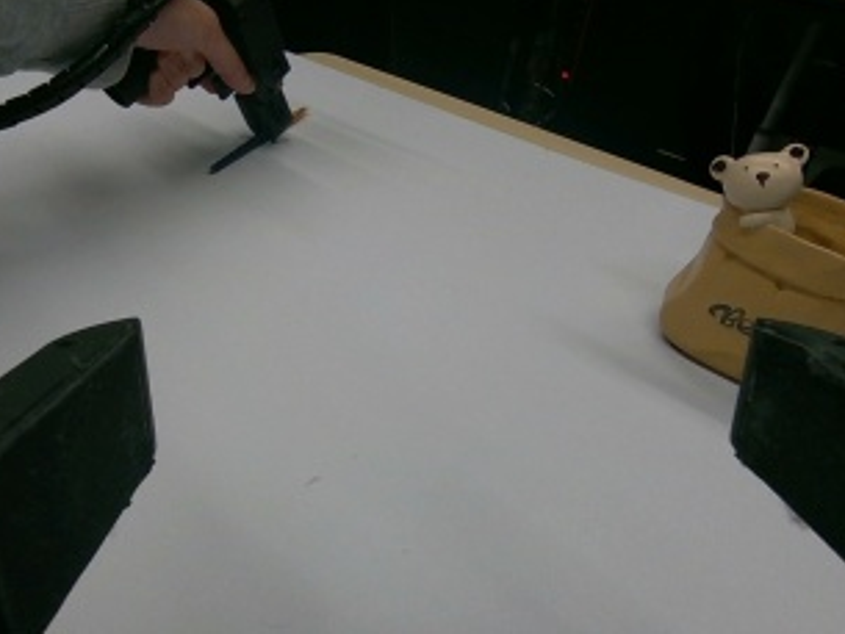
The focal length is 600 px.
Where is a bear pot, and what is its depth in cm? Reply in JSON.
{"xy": [796, 283], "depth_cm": 24.8}
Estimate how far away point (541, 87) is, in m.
2.043
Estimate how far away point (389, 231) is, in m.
0.372
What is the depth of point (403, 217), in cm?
39.0
